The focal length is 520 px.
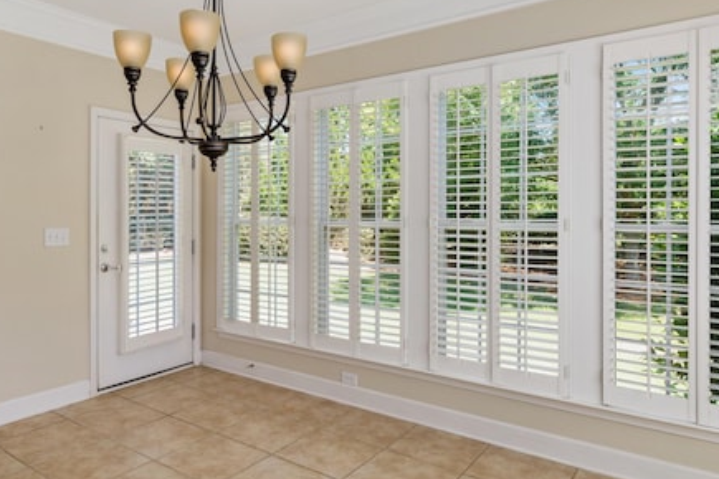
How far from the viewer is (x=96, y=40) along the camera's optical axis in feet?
12.0

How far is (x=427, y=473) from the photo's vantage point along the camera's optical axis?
284cm

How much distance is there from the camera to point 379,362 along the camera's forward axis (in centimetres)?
365

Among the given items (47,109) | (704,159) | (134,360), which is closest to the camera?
(704,159)

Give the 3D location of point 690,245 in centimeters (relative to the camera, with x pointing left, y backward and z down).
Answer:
(-157, -274, 3)

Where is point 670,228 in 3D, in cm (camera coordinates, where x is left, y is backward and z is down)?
(-150, -278, -5)

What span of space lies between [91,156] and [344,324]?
2232mm

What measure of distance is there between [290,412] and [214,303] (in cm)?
137

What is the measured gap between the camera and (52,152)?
342 centimetres

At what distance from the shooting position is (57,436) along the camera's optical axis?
3011 millimetres

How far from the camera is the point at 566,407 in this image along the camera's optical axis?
306 cm

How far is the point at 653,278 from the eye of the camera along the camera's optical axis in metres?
2.83

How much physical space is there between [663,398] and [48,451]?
3325 mm

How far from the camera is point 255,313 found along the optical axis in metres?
4.24

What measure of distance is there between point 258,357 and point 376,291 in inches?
50.9

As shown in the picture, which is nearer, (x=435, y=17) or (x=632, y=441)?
(x=632, y=441)

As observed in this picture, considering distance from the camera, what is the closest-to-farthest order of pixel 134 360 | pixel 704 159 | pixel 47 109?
pixel 704 159
pixel 47 109
pixel 134 360

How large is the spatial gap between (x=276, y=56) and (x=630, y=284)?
213 cm

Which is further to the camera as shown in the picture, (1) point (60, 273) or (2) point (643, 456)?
(1) point (60, 273)

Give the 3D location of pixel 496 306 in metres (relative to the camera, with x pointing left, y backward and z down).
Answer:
(-0.79, -3.21, 0.40)

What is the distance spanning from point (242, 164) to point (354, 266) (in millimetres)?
1384

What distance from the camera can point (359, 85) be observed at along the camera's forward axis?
3.71 metres
